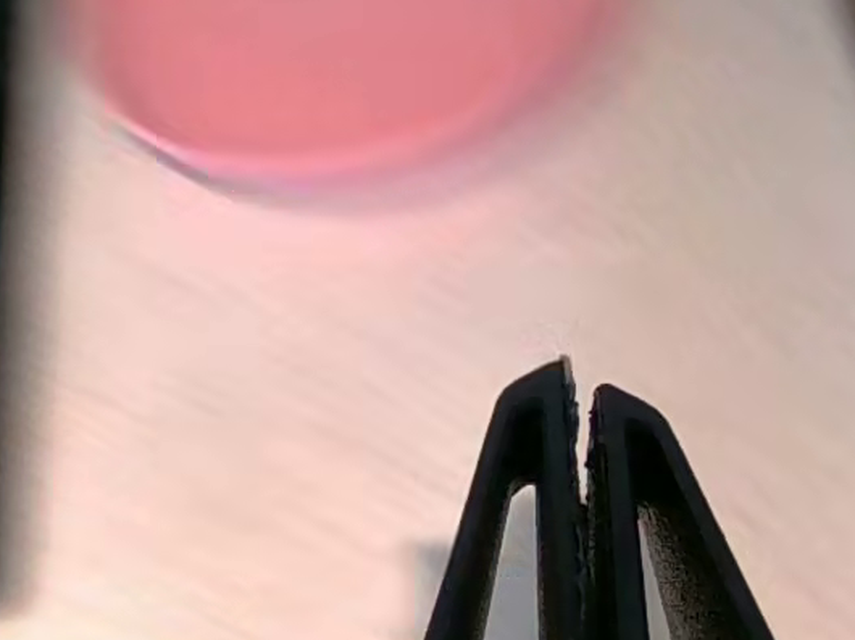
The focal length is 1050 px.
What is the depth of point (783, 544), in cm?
28.5
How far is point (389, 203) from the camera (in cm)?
34.6
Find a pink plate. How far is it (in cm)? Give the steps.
Position in the image: (347, 2)
Edges: (86, 19), (607, 19)
Span in pixels = 607 − 86 = 521 px
Actual span ≈ 18.1 cm
Distance = focal length × actual span / span in pixels = 1050 × 18.1 / 521 = 36.5 cm
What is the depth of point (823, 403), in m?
0.301
